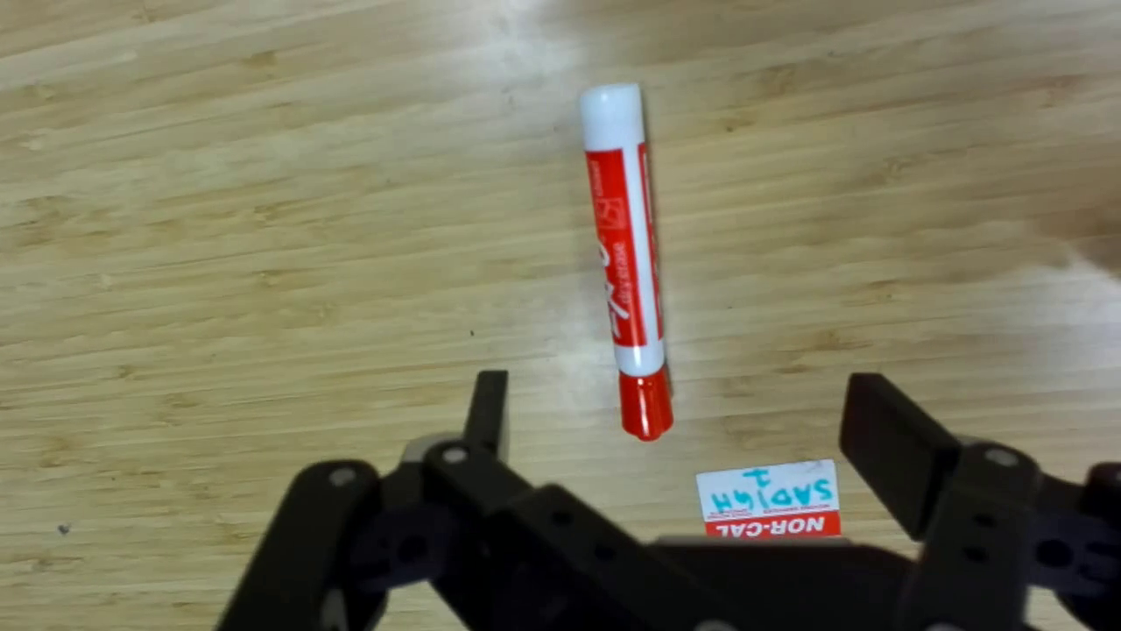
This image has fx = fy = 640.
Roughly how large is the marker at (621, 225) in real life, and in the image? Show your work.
Physical span ≈ 12.2 cm
Edge pixels: (608, 85), (643, 439)
Span in the image = √((643 - 608)² + (439 - 85)²) = 356 px
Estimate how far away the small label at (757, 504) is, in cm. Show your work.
Physical span ≈ 5.3 cm
Edge pixels: (702, 509), (838, 497)
Span in the image = √((838 - 702)² + (509 - 497)²) = 137 px
Depth = focal length × physical span / span in the image = 640 × 5.3 / 137 = 24.8 cm
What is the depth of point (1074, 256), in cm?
20.0
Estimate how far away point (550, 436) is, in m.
0.26
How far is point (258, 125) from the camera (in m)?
0.22
